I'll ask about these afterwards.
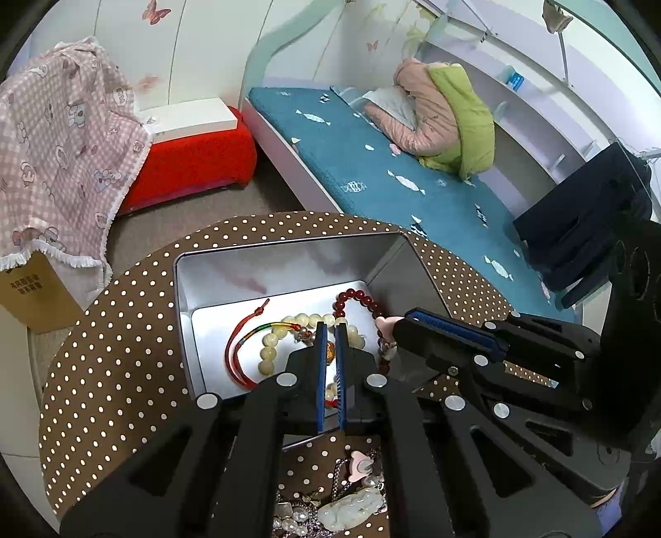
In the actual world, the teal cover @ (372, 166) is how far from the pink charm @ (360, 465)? about 949 millimeters
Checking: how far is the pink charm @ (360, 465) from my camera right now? about 124 millimeters
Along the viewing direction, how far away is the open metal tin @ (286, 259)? about 142 millimeters
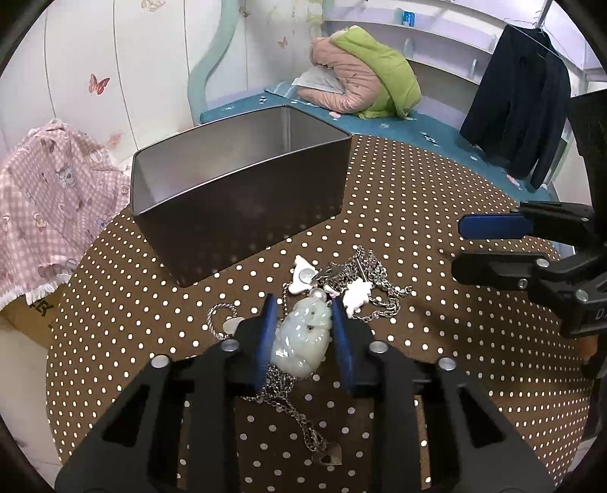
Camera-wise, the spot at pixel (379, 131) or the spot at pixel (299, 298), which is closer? the spot at pixel (299, 298)
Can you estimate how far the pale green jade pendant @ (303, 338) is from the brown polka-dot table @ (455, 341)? about 101 millimeters
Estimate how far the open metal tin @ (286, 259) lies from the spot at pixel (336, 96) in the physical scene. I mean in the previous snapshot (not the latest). about 1515 millimeters
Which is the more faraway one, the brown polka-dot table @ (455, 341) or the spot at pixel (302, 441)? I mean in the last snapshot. the brown polka-dot table @ (455, 341)
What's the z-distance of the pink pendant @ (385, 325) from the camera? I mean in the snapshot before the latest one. about 133 millimeters
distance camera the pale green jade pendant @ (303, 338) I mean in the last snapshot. about 108 millimeters
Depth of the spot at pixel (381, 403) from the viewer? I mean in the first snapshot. about 70 millimeters
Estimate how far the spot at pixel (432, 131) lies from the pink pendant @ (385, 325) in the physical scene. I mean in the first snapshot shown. about 1155 millimeters
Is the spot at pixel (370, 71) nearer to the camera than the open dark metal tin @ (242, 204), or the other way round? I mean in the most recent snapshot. the open dark metal tin @ (242, 204)
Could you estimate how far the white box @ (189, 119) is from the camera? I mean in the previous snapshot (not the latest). about 803 millimeters
